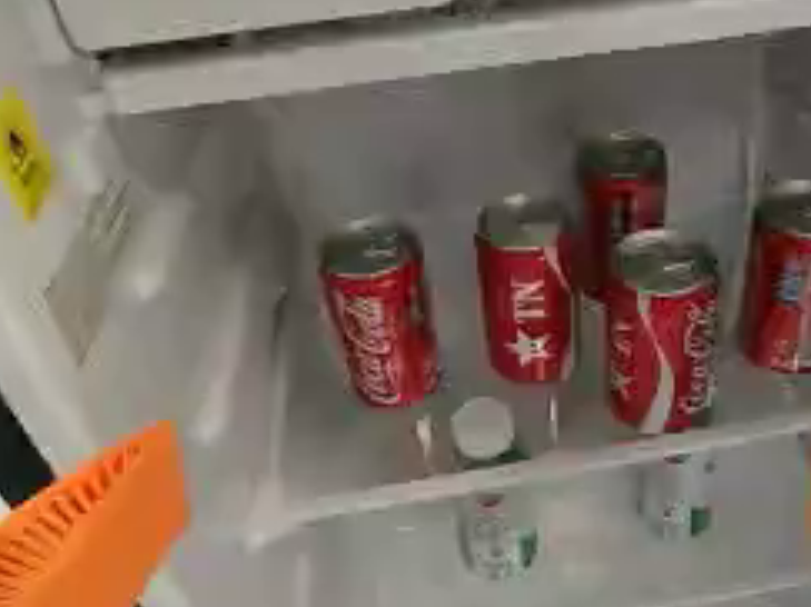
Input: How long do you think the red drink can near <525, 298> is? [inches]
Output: 4.4
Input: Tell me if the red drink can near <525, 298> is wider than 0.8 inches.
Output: Yep.
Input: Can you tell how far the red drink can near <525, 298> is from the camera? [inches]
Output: 17.4
